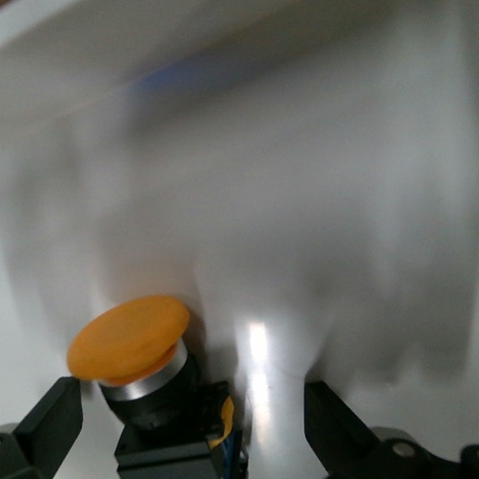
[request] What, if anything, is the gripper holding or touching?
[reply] The gripper does not appear to be holding anything.
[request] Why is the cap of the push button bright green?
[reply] The cap is orange, not green.
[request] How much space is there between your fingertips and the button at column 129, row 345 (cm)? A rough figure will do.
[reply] 6 cm
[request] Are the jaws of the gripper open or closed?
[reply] They are open.
